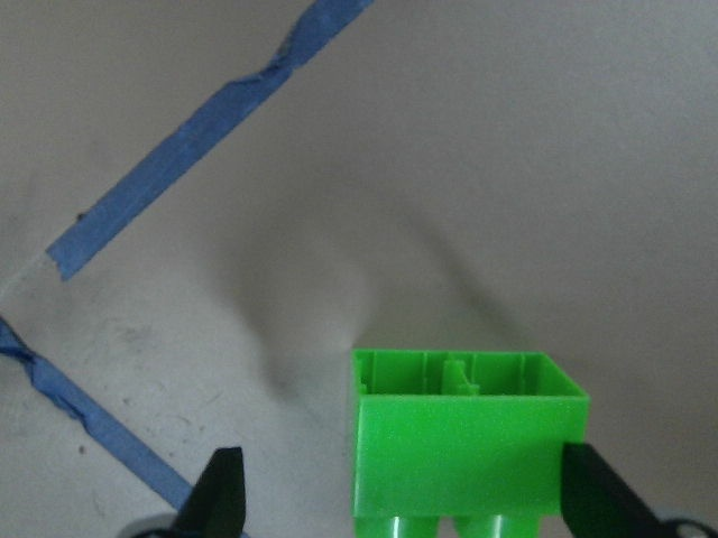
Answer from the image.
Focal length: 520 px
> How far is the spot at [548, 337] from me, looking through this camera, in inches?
6.6 inches
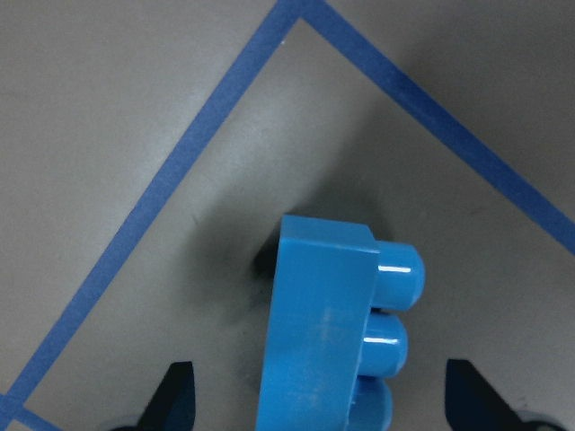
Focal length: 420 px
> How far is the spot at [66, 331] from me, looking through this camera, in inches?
7.8 inches
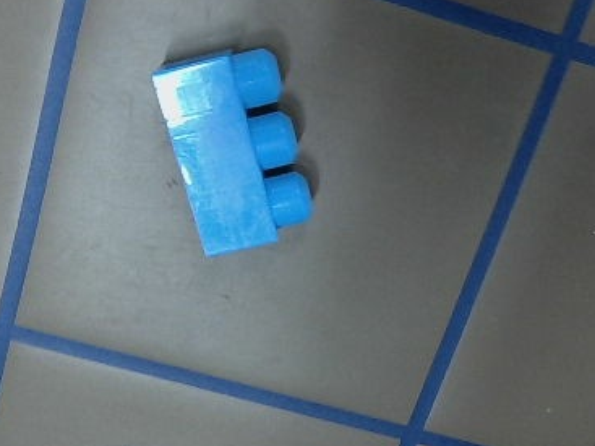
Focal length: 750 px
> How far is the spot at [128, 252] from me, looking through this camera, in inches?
16.1 inches
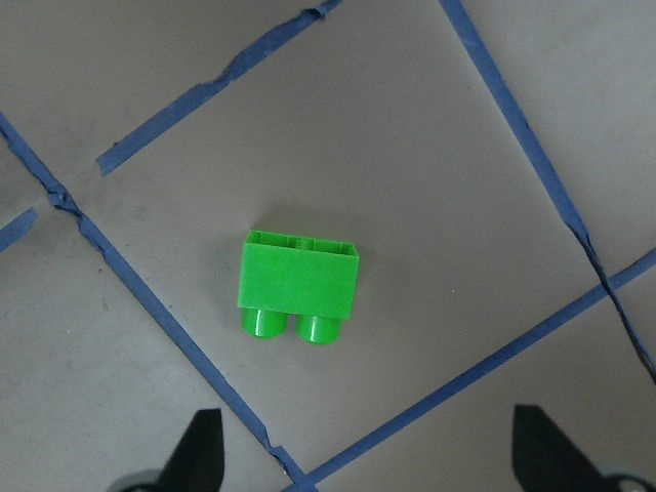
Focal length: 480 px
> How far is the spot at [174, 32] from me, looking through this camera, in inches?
10.0 inches
